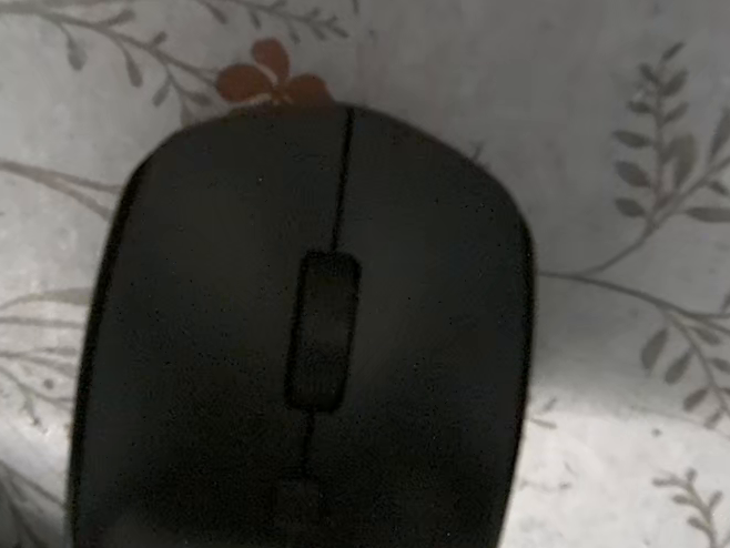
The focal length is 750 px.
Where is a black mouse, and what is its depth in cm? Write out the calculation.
Location: (301, 418)
Edge pixels: (73, 407), (516, 469)
Apparent size = √((516 − 73)² + (469 − 407)²) = 447 px
True size ≈ 5.5 cm
Distance = focal length × true size ÷ apparent size = 750 × 5.5 ÷ 447 = 9.2 cm
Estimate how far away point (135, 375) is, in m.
0.088
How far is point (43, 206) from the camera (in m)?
0.107
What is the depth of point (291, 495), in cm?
9.0
